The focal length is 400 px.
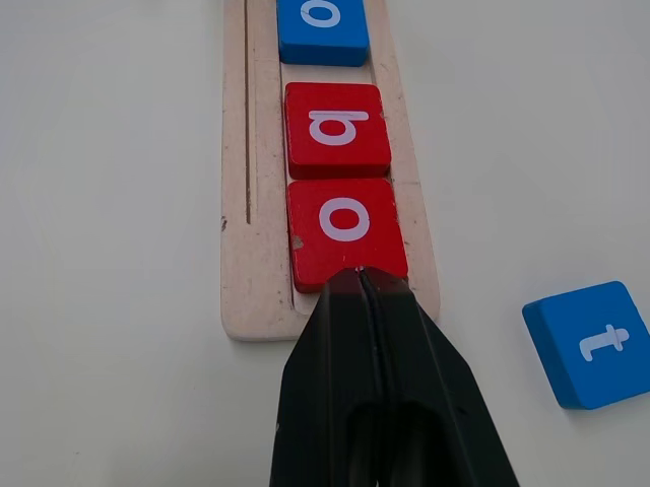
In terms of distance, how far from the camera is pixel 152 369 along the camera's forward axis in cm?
9.9

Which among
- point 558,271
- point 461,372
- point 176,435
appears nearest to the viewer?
point 461,372

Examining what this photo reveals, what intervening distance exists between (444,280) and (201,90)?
0.318 feet

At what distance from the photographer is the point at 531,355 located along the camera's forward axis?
0.371 feet

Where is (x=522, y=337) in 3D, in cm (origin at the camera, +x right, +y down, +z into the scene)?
(5.9, 2.7, 11.5)

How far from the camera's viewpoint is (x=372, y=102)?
0.121 meters

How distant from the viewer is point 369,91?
0.122 m

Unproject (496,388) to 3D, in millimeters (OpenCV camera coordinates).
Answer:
(48, 40, 109)

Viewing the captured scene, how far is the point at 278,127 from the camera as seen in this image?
12.0cm

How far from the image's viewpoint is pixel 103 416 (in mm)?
95

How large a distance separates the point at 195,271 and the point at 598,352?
4.36 inches

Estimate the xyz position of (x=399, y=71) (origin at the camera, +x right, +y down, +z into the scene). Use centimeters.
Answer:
(2.8, -6.1, 14.2)

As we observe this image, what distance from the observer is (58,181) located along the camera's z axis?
113mm

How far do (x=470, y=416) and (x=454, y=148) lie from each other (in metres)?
0.097

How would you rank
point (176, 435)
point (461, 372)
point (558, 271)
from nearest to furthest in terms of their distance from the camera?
point (461, 372)
point (176, 435)
point (558, 271)

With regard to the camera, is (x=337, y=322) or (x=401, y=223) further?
(x=401, y=223)

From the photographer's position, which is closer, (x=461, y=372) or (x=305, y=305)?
(x=461, y=372)

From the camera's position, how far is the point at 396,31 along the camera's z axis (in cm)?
14.8

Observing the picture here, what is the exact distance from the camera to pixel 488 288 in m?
0.119

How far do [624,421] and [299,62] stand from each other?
0.471ft

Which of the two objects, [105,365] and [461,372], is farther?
[105,365]

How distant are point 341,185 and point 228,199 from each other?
0.104 feet
